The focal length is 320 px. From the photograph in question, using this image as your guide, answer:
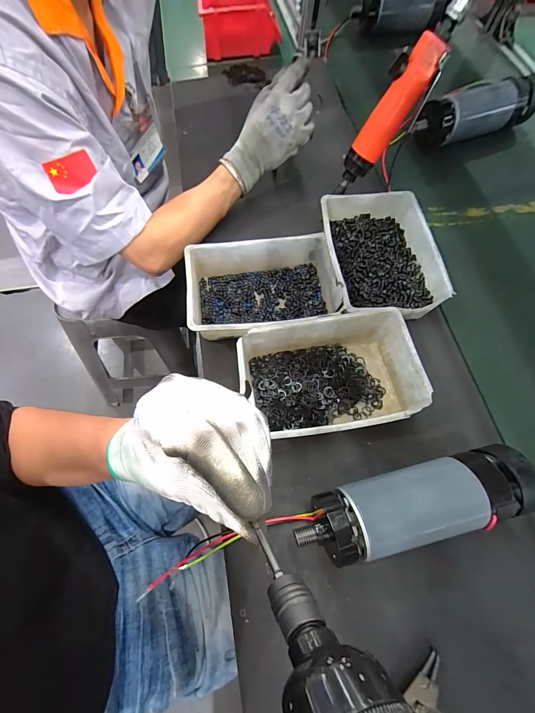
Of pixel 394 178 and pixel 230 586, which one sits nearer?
pixel 230 586

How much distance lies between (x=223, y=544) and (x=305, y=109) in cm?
59.5

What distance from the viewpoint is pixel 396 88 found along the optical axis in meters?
0.473

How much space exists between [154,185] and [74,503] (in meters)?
0.655

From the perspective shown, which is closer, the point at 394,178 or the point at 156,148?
the point at 156,148

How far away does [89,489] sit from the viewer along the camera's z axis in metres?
0.420

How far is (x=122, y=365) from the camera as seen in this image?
132.7 cm

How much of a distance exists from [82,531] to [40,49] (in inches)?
21.94

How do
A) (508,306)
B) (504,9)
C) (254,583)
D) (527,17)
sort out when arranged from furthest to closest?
(527,17), (504,9), (508,306), (254,583)

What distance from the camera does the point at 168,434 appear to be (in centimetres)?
16.3

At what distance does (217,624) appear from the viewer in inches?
15.28

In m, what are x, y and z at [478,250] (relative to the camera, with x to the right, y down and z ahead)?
(0.341, -0.161, 0.605)

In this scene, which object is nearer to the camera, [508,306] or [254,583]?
[254,583]

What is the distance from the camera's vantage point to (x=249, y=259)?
19.73 inches

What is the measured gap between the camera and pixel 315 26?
2.747 ft

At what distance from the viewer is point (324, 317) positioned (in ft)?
1.386

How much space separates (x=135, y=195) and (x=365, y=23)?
2.710ft

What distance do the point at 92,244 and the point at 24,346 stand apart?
1.307 m

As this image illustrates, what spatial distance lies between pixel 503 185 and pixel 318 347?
52.4 cm

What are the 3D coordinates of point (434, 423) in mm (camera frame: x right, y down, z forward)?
(202, 90, 412)

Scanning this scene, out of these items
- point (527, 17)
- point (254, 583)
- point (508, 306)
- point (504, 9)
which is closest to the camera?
point (254, 583)

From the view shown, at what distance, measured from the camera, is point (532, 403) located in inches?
19.13

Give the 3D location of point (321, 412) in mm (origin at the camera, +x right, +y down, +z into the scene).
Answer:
(65, 76, 403)
